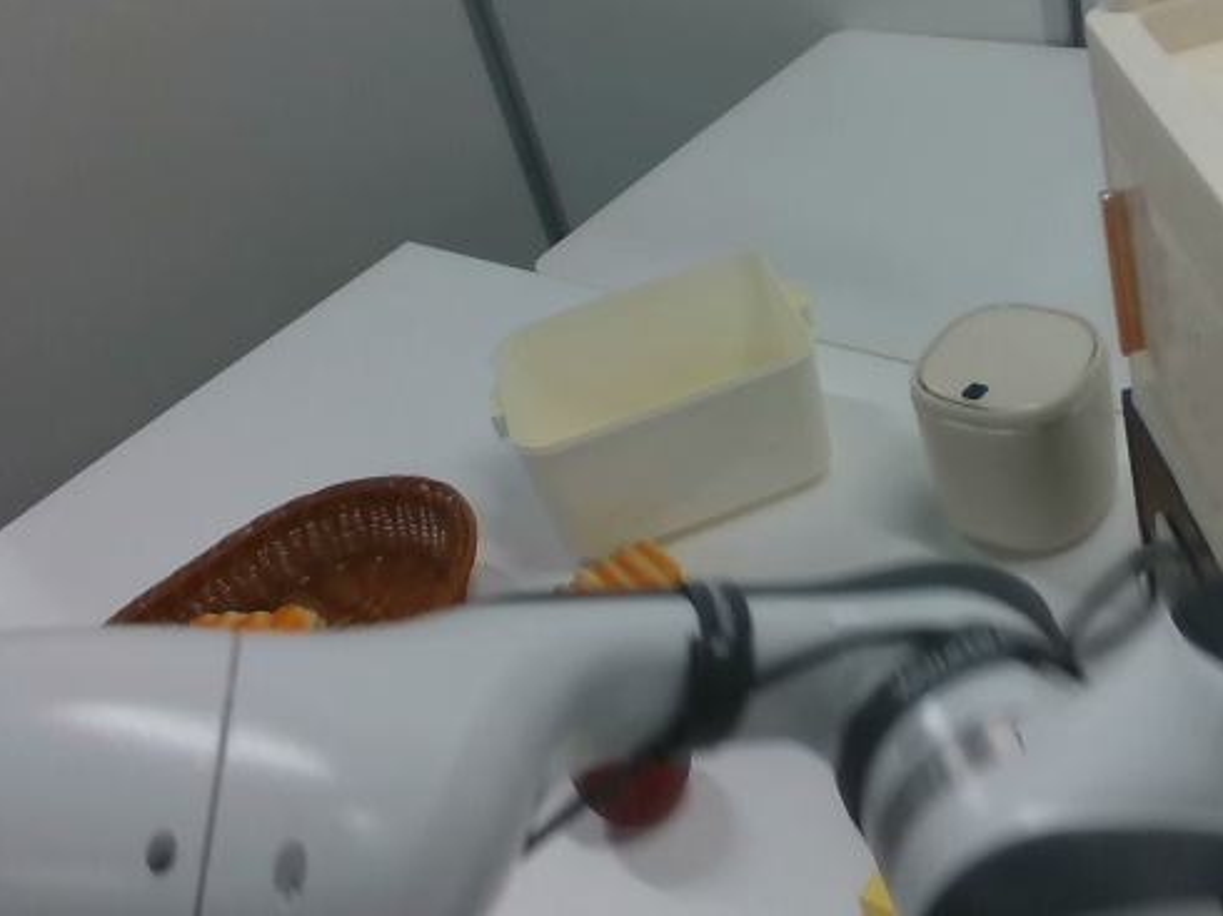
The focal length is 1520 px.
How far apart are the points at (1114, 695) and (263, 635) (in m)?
0.26
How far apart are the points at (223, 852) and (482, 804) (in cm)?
6.8
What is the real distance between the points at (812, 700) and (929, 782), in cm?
7.5
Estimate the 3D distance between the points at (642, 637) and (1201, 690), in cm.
18.6
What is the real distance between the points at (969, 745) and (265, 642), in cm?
22.5
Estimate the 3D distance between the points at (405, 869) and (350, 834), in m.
0.02
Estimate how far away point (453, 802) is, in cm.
41.0
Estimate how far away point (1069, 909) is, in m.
0.46
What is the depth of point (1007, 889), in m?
0.46
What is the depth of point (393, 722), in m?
0.41
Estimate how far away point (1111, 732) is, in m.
0.48
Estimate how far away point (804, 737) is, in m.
0.57
